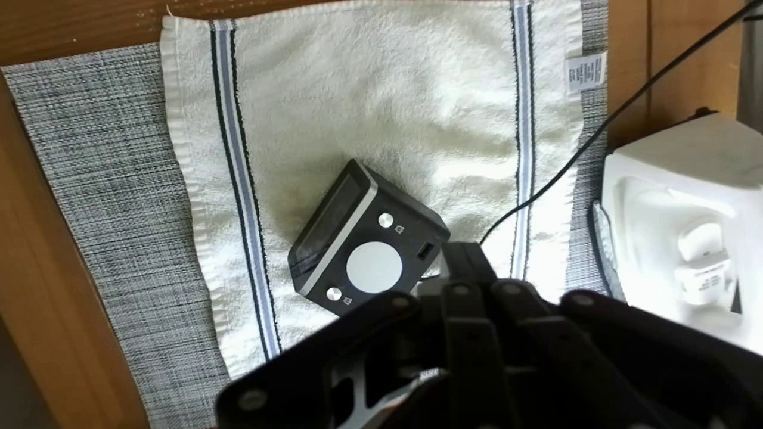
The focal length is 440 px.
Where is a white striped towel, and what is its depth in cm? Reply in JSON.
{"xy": [412, 87], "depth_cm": 33.7}
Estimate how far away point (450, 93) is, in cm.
34.1
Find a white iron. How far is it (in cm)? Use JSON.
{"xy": [682, 186], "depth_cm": 29.7}
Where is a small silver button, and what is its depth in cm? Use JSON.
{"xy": [385, 219], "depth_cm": 30.3}
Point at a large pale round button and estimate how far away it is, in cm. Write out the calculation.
Pixel: (374, 263)
Endpoints: (350, 279), (398, 255)
Size in the image = √((398 − 350)² + (279 − 255)²) = 54 px
True size ≈ 3.9 cm
Distance from the camera = focal length × true size / size in the image = 440 × 3.9 / 54 = 31.8 cm
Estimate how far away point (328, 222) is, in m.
0.324
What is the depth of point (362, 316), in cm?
11.3
